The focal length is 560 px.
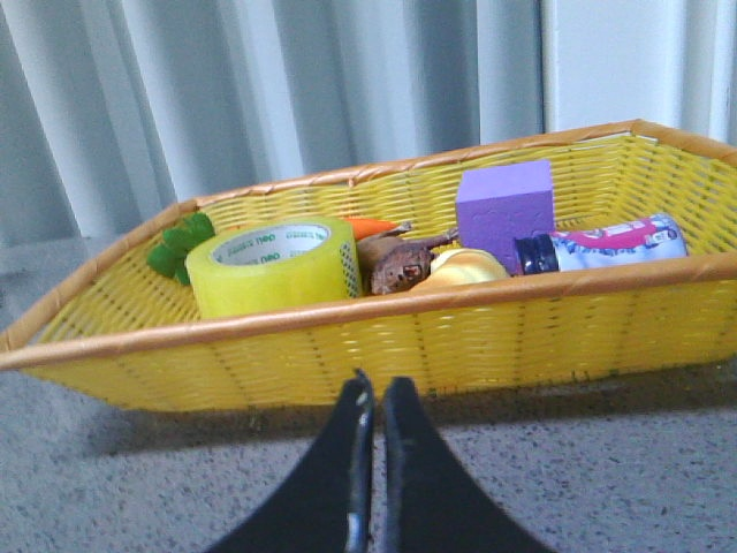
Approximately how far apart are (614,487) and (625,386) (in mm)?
66

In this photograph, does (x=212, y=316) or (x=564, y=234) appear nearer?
(x=564, y=234)

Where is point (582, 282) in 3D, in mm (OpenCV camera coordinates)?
(76, 7, 206)

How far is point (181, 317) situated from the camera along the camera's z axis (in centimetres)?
39.9

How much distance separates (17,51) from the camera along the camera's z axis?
642mm

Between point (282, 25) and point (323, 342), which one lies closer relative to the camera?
point (323, 342)

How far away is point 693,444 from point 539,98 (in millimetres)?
514

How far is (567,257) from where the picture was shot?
288 millimetres

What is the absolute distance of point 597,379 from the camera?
27.4 cm

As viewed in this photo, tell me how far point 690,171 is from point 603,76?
0.322 meters

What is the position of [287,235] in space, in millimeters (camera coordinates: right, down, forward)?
(-63, -21, 414)

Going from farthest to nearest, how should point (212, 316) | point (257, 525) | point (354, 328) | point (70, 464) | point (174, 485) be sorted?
1. point (212, 316)
2. point (70, 464)
3. point (174, 485)
4. point (354, 328)
5. point (257, 525)

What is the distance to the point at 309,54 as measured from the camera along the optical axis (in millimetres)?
639

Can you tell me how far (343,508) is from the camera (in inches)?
2.74

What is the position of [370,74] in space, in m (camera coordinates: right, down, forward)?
(-0.003, -0.219, 0.652)

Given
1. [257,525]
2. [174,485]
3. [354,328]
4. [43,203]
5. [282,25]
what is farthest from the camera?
[43,203]

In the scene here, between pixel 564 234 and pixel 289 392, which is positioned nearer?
pixel 289 392

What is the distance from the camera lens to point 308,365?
253 mm

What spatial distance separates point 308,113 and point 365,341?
472mm

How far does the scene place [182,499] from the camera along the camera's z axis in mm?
247

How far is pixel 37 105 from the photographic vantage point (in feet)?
2.152

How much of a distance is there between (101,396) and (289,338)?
0.377 ft

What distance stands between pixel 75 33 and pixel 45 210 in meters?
0.222
